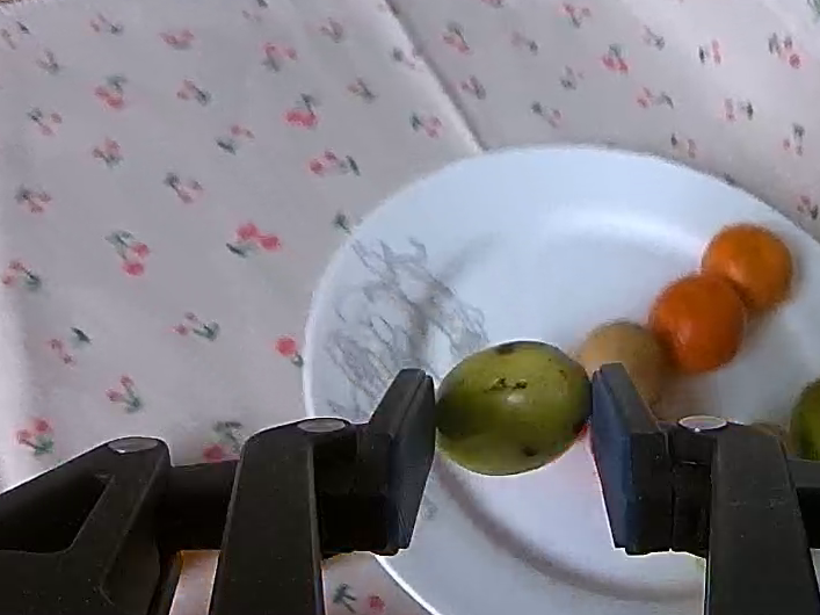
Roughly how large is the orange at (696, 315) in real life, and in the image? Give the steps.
Actual size ≈ 3.1 cm
Endpoints: (674, 282), (728, 362)
Size in pixels = √((728 - 674)² + (362 - 282)²) = 97 px
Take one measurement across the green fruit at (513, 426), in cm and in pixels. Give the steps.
Actual size ≈ 2.3 cm
Endpoints: (513, 342), (513, 474)
Size in pixels = 474 - 342 = 132 px
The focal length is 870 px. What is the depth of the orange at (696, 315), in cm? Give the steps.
Distance = focal length × actual size / size in pixels = 870 × 3.1 / 97 = 27.8 cm
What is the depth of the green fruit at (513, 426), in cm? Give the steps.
Distance = focal length × actual size / size in pixels = 870 × 2.3 / 132 = 15.2 cm
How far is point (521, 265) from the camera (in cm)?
29.9
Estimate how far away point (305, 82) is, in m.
0.346
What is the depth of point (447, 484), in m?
0.230
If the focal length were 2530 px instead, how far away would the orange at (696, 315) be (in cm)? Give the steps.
Distance = focal length × actual size / size in pixels = 2530 × 3.1 / 97 = 80.9 cm
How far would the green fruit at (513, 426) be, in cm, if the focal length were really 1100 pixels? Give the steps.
Distance = focal length × actual size / size in pixels = 1100 × 2.3 / 132 = 19.2 cm
